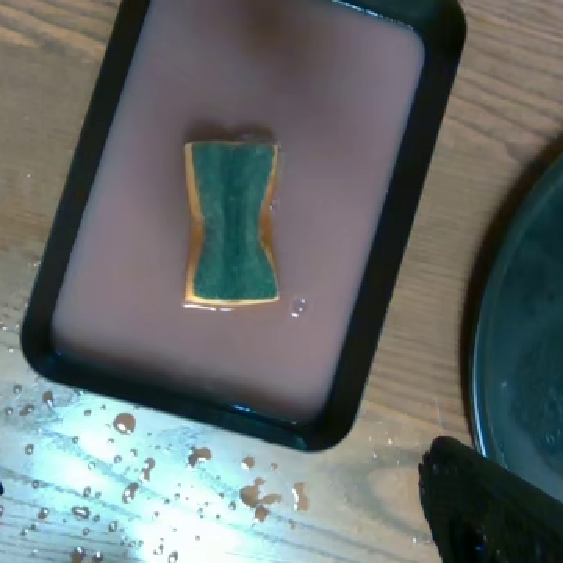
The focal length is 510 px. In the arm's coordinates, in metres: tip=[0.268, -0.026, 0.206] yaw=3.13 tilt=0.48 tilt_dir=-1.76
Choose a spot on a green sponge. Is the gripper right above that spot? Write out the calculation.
Green sponge: at (232, 169)
Going straight down, the gripper lands at: (176, 343)
Offset right in the picture ~ 0.030 m
Offset up in the picture ~ 0.099 m
Picture right, in the arm's axes = (cos(yaw), sin(yaw)) = (cos(3.13), sin(3.13)) = (-1.000, 0.012)
Picture up, in the arm's axes = (-sin(yaw), cos(yaw)) = (-0.012, -1.000)
Move = offset right * picture right + offset up * picture up = 0.030 * (-1.000, 0.012) + 0.099 * (-0.012, -1.000) = (-0.031, -0.099) m
New position = tip + move = (0.268, -0.026) + (-0.031, -0.099) = (0.237, -0.125) m
Length of the move = sqrt((-0.031)**2 + (-0.099)**2) = 0.104 m
Lined up (within 0.02 m)? 0.104 >= 0.02, so no
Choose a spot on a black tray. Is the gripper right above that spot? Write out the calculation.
Black tray: at (329, 423)
Going straight down, the gripper lands at: (176, 343)
Offset right in the picture ~ 0.096 m
Offset up in the picture ~ -0.049 m
Picture right, in the arm's axes = (cos(yaw), sin(yaw)) = (cos(3.13), sin(3.13)) = (-1.000, 0.012)
Picture up, in the arm's axes = (-sin(yaw), cos(yaw)) = (-0.012, -1.000)
Move = offset right * picture right + offset up * picture up = 0.096 * (-1.000, 0.012) + (-0.049) * (-0.012, -1.000) = (-0.095, 0.050) m
New position = tip + move = (0.268, -0.026) + (-0.095, 0.050) = (0.173, 0.024) m
Length of the move = sqrt((-0.095)**2 + 0.050**2) = 0.107 m
Lined up (within 0.02 m)? 0.107 >= 0.02, so no
